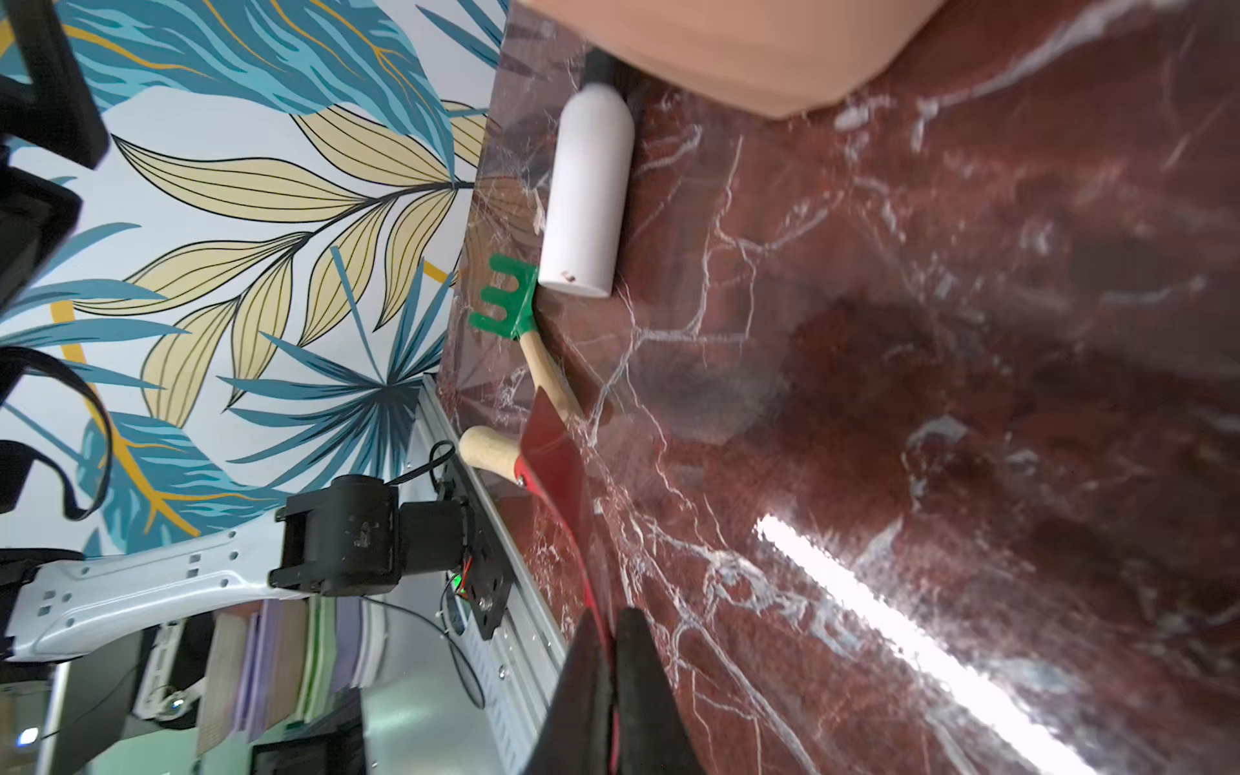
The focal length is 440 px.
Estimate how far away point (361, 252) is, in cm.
58.1
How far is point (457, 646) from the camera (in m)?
0.44
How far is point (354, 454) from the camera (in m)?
0.67
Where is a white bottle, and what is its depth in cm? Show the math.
Pixel: (596, 119)
Endpoints: (551, 182), (625, 193)
Size in the image = √((625 − 551)² + (193 − 182)²) = 75 px
Actual size ≈ 4.6 cm
Distance from the camera = focal length × actual size ÷ size in the image = 440 × 4.6 ÷ 75 = 27.0 cm
